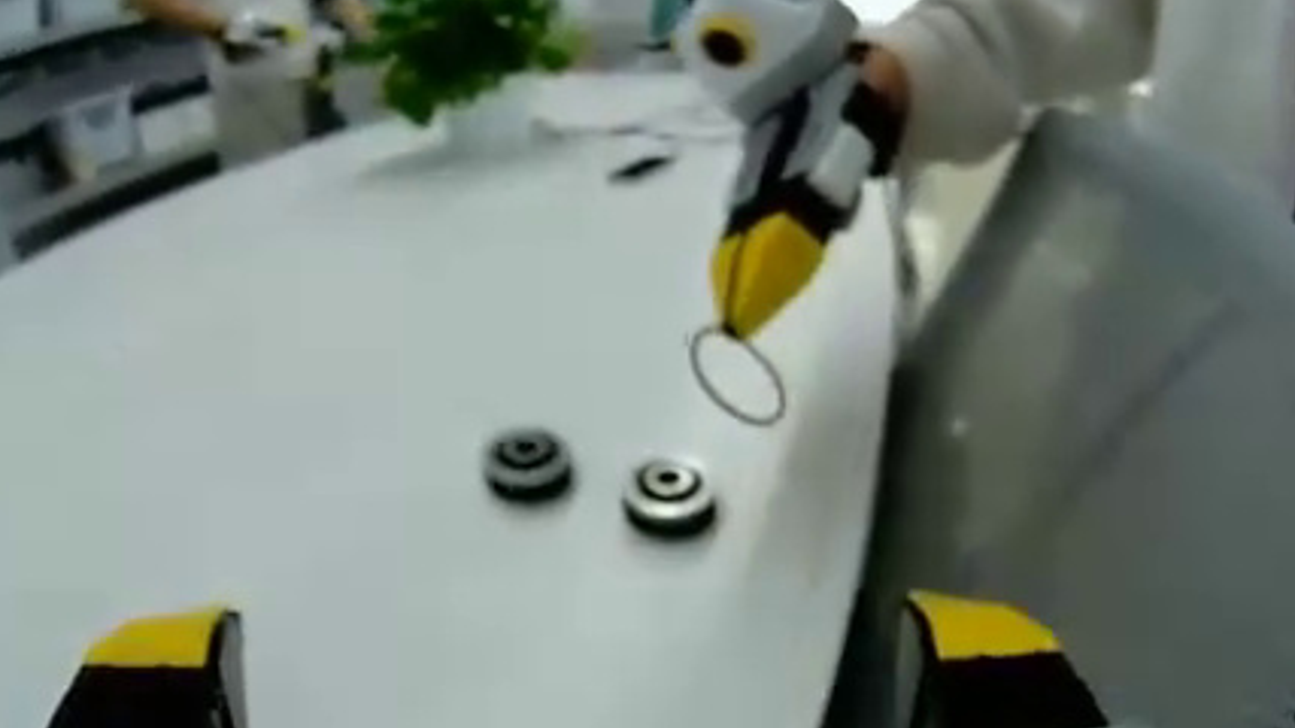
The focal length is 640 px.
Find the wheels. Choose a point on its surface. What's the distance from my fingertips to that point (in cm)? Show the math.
Where the fingertips would meet: pixel (576, 614), depth ≈ 11.6 cm
Wheels: pixel (529, 462), depth ≈ 29.7 cm
Forward = object depth − fingertip depth = 29.7 − 11.6 = 18.1 cm
Right of the fingertips ≈ -1.7 cm
Down from the fingertips ≈ 1.2 cm
Distance = √(forward² + right² + down²) = √(18.1² + (-1.7)² + 1.2²) = 18.2 cm
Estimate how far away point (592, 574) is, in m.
0.255
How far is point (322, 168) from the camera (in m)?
1.077
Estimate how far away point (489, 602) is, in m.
0.245
